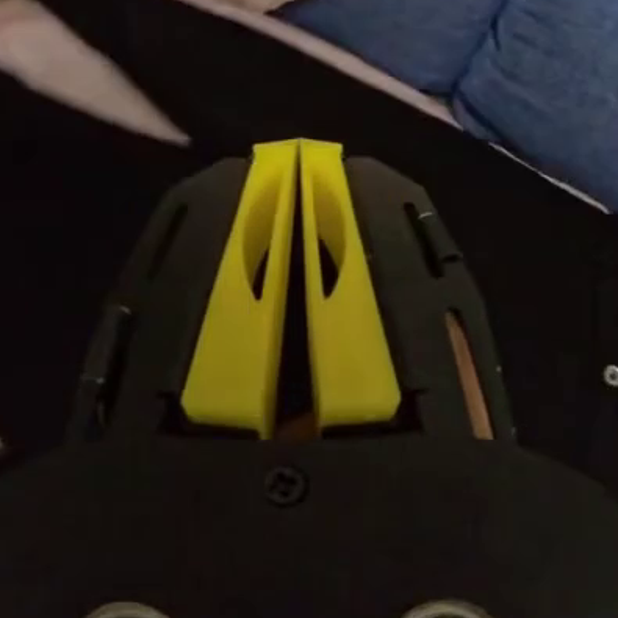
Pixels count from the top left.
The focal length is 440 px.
> distance camera the point at column 592, row 279
(in m)
0.644 m.
> distance camera the point at column 61, row 329
(in m)
0.452 m.
> distance camera the point at column 513, row 30
(in m)
0.743 m.
> distance camera the point at column 238, row 122
(in m)
0.655 m.
> distance camera the point at column 496, row 179
(in m)
0.773 m.
> distance camera the point at column 402, row 96
(in m)
0.895 m.
